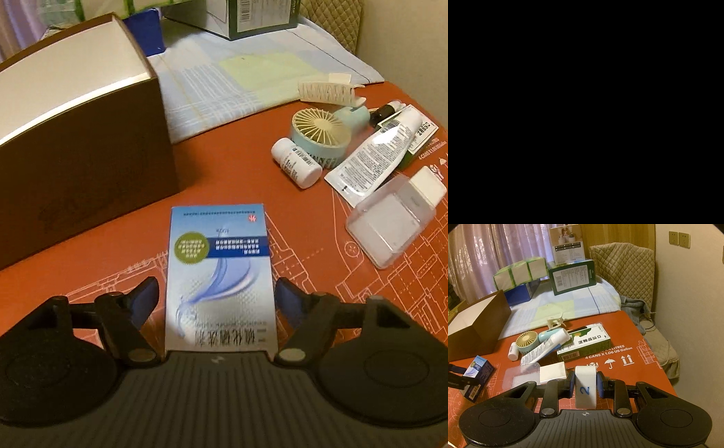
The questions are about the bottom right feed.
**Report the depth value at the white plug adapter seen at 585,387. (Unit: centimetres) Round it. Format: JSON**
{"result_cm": 12}

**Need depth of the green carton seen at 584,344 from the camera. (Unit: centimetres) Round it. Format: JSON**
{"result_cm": 26}

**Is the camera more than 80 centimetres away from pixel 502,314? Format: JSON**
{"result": false}

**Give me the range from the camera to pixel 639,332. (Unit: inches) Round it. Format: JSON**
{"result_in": 12}

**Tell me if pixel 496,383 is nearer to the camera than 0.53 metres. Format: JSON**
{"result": true}

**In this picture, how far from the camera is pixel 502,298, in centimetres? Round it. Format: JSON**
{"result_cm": 42}

